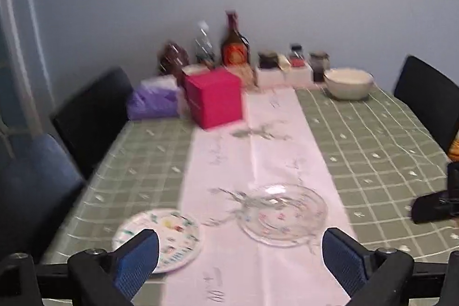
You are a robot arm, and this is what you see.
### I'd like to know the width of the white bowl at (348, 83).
147 millimetres

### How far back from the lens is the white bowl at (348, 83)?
937 millimetres

